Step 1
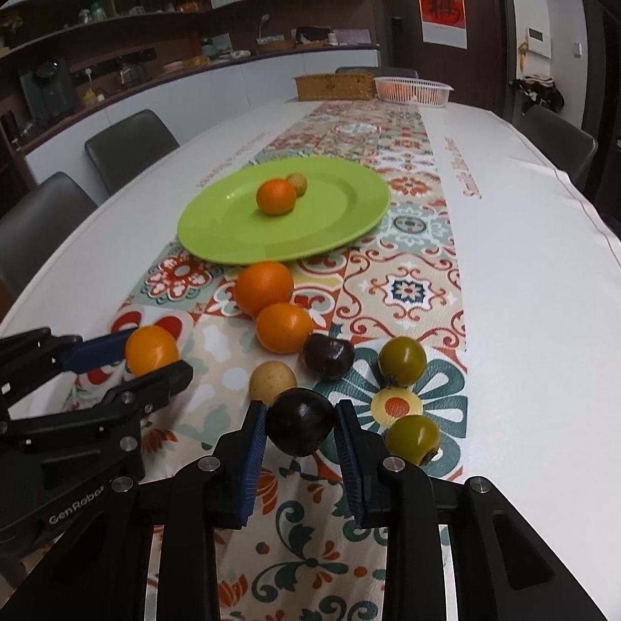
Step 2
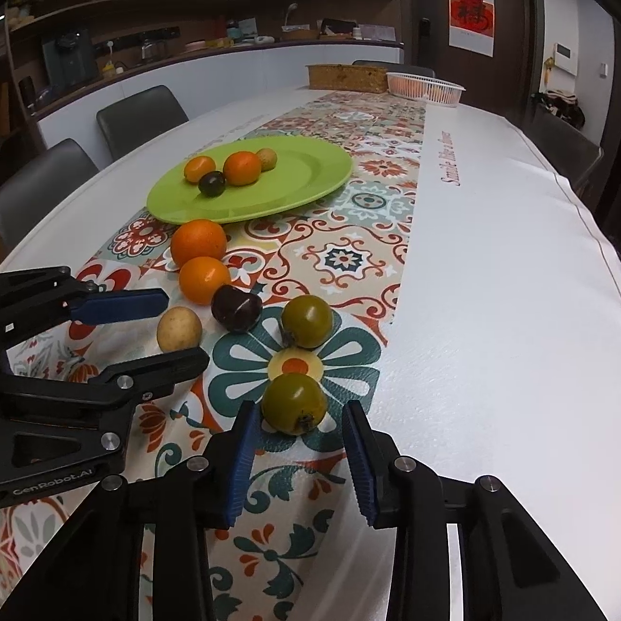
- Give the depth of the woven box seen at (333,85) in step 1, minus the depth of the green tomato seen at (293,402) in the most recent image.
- 592 millimetres
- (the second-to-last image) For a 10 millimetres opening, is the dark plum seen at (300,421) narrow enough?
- Nope
